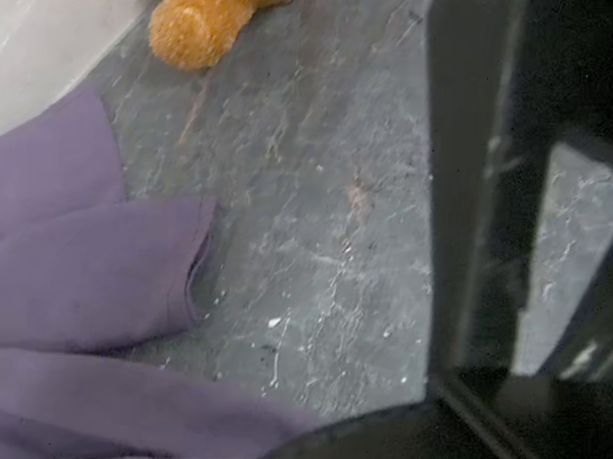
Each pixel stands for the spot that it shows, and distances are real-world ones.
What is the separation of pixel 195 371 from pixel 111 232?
130mm

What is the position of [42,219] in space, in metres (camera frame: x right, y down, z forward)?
(-0.234, -0.008, 0.487)

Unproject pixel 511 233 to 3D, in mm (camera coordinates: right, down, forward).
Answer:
(26, 0, 89)

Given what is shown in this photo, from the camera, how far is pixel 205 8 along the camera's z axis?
52.7 cm

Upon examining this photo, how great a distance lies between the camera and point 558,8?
83 mm

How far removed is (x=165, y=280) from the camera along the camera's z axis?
0.434 m

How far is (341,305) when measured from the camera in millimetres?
432

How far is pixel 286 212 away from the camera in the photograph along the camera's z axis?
1.584ft

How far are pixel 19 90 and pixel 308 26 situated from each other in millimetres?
302

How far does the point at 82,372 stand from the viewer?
0.385m

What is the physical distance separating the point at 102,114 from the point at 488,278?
1.794 feet

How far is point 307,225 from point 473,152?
0.386m

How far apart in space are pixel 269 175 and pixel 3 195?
25.3 centimetres

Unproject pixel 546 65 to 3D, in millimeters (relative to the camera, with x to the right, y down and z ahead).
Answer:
(29, -20, 85)

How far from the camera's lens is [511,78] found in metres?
0.084

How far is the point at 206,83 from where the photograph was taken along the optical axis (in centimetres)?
58.3

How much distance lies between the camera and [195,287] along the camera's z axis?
45.0 centimetres
